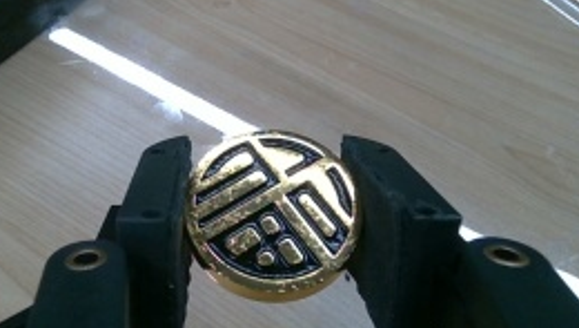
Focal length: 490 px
How far from the round gold-and-black knob at pixel x=270, y=213 is the spot at pixel x=90, y=217?
Around 120 mm.

I'd like the distance from the camera to the round gold-and-black knob at pixel x=270, y=213.
Around 88 mm.

Estimate the depth separation of the spot at pixel x=27, y=152 relative to the spot at pixel x=415, y=217.
Around 118 mm.

How long would a straight line from the spot at pixel x=27, y=152 to the spot at pixel x=577, y=50 be?
Around 280 mm.

Which one's further back, the spot at pixel x=562, y=239 or the spot at pixel x=90, y=217?
The spot at pixel x=562, y=239.

Give an estimate of the distance between the spot at pixel x=415, y=217 and the spot at pixel x=562, y=239.
Around 163 mm.

What's the range from the camera to the spot at pixel x=192, y=5?
Around 255 mm.

Need depth of the spot at pixel x=179, y=255 from the camera.
Around 75 mm.

